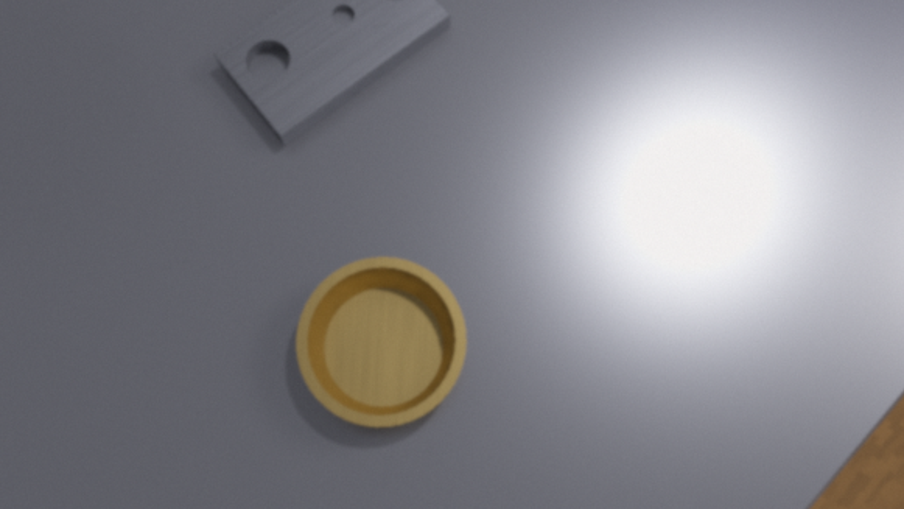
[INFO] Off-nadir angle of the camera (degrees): 15
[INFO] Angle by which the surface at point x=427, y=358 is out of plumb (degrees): 90
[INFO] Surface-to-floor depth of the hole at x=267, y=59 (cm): 0.9
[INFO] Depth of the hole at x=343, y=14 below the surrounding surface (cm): 0.5
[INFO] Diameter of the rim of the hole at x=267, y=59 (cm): 2.1
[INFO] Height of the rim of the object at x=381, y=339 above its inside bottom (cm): 1.7
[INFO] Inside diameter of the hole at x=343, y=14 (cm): 1.1
